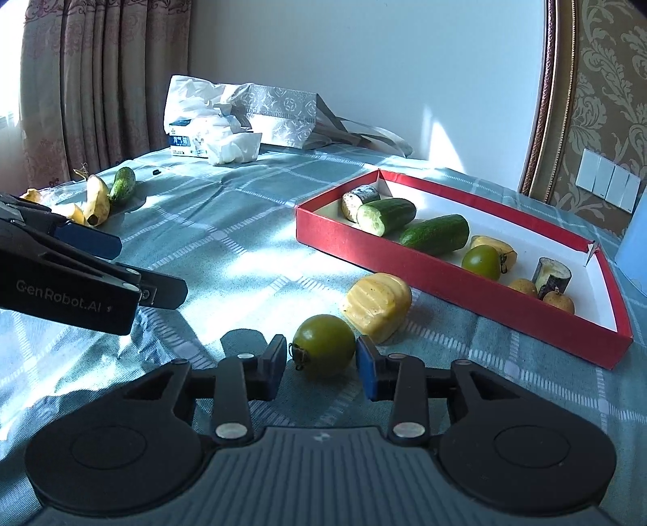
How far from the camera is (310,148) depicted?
0.560m

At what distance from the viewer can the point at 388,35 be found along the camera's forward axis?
60.4 centimetres

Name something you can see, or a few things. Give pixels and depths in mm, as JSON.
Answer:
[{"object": "red cardboard tray", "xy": [445, 279], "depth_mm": 210}, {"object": "round green tomato", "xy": [324, 345], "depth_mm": 132}, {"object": "pale yellow ridged fruit chunk", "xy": [378, 306], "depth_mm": 182}]

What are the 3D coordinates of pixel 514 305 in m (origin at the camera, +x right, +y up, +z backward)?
(0.139, -0.026, -0.185)

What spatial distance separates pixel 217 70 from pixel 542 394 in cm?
127.2

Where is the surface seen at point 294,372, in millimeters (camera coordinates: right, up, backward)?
(-15, -57, -162)

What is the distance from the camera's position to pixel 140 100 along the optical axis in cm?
80.9

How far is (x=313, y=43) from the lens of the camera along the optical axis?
28.18 inches

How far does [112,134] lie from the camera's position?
0.800m

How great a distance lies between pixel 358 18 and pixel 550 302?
836mm

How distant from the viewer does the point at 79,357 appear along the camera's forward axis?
144mm

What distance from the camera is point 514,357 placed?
0.574 ft

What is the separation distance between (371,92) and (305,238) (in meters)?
0.658

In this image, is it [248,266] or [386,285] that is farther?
[248,266]

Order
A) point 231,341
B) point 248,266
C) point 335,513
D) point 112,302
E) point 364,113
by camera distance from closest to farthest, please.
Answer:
point 335,513 → point 112,302 → point 231,341 → point 248,266 → point 364,113

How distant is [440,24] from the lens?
51.6 centimetres

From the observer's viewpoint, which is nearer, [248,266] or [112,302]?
[112,302]

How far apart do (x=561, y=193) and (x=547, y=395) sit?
58.5cm
